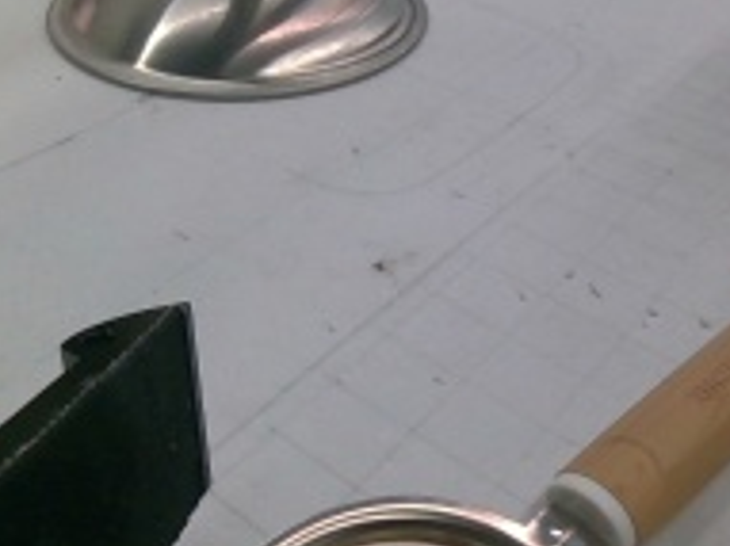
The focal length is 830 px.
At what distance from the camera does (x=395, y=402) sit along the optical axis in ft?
0.621

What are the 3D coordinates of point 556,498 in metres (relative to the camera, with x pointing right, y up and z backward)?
(0.036, -0.043, -0.152)

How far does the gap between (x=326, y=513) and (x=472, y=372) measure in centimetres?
5.8

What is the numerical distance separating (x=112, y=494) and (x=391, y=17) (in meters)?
0.296

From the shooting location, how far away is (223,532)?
163 mm

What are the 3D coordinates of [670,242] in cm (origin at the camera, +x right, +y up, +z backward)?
(9.2, 0.9, -23.9)

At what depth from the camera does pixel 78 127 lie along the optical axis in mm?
283

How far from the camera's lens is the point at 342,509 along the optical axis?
156 millimetres

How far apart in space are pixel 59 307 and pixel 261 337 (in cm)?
5.1

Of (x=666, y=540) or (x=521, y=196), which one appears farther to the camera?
(x=521, y=196)

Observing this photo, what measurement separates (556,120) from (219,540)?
0.197 metres

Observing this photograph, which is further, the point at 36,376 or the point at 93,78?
the point at 93,78

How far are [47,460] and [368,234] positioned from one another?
0.174 meters

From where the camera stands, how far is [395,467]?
175 millimetres

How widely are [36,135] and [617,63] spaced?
0.709 ft

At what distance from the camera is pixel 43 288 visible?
0.723ft

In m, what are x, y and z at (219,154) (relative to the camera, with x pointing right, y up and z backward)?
(-0.045, 0.037, -0.273)

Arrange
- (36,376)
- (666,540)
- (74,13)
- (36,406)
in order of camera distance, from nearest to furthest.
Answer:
(36,406) < (666,540) < (36,376) < (74,13)

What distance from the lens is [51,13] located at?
1.122 feet

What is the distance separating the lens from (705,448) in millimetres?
158

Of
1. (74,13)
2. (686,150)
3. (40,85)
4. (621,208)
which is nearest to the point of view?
(621,208)

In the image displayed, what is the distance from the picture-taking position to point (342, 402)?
189mm

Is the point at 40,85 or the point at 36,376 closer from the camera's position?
the point at 36,376
